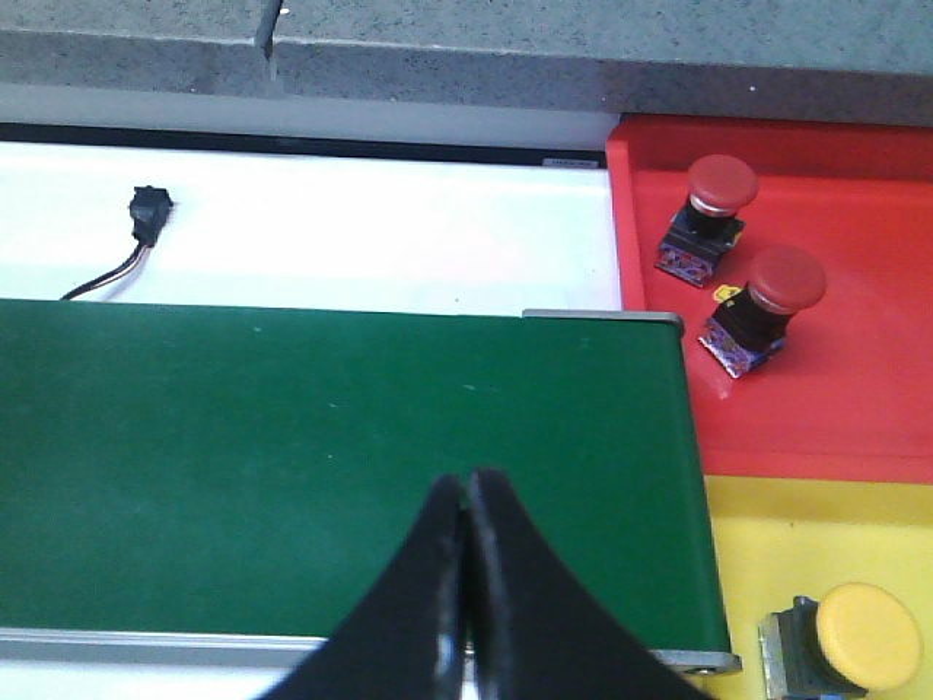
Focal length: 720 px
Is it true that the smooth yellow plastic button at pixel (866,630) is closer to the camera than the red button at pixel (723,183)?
yes
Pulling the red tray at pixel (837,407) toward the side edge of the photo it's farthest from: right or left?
left
